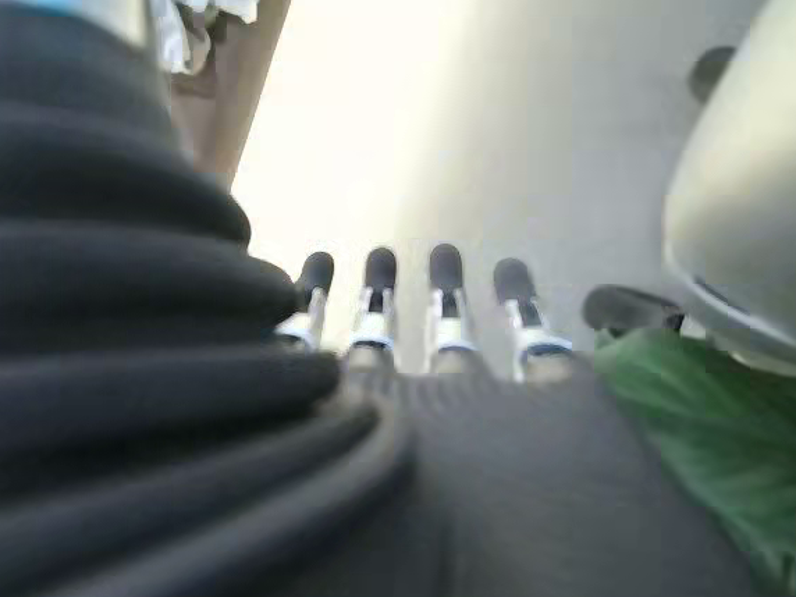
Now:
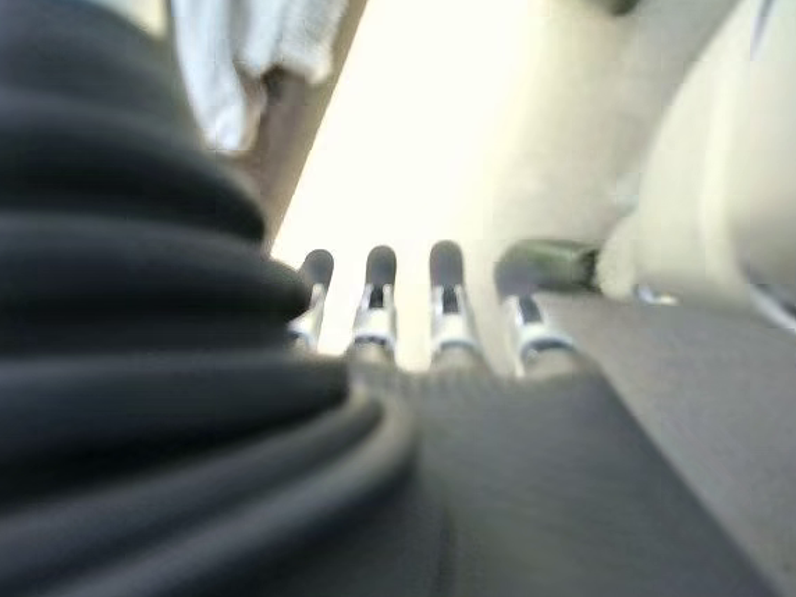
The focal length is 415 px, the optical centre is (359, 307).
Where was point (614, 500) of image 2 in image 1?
on the gripper
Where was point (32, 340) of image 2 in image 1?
on the gripper
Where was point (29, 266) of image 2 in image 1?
on the gripper
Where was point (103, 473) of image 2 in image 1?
on the gripper
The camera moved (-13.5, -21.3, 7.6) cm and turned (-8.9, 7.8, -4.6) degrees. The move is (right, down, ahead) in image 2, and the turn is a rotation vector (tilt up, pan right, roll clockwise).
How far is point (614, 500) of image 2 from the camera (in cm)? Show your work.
Same point in image 1: it moves with the camera, so can't triangulate
Depth by eye ~ 5.9 cm
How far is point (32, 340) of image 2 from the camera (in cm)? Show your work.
Same point in image 1: it moves with the camera, so can't triangulate
Depth by eye ~ 5.0 cm
